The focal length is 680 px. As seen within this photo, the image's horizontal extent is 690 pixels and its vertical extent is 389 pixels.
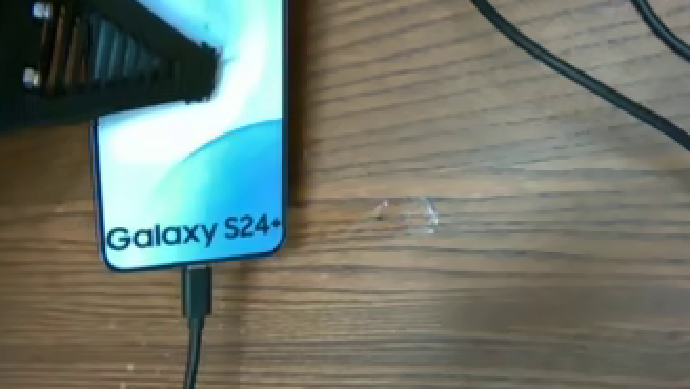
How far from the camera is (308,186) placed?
316 mm

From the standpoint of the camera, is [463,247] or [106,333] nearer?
[463,247]

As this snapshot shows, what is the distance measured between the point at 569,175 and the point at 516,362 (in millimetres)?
83

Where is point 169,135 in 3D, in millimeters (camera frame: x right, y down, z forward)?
(-68, -23, 271)

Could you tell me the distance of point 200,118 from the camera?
0.27 m

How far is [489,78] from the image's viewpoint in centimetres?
29.4

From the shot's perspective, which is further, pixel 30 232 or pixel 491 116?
pixel 30 232

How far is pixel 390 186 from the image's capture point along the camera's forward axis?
12.01 inches

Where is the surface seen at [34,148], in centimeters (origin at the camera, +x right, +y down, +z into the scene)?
(-16.1, -2.4, 36.1)

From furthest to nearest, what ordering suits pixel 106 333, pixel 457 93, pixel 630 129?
pixel 106 333 → pixel 457 93 → pixel 630 129

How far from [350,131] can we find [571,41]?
10.2 cm

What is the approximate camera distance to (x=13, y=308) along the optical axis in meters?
0.36

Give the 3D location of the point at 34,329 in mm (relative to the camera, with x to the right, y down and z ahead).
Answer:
(-162, 71, 358)

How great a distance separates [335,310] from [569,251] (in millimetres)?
106

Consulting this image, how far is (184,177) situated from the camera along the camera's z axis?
274 millimetres

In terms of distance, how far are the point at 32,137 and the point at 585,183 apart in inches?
10.84

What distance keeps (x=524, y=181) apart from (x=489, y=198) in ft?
0.05

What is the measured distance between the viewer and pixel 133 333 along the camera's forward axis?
1.118ft

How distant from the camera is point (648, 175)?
27.4 centimetres

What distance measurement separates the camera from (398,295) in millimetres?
302

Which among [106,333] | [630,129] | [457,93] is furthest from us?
[106,333]

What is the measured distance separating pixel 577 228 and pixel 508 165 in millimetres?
39

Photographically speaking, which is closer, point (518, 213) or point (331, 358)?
point (518, 213)
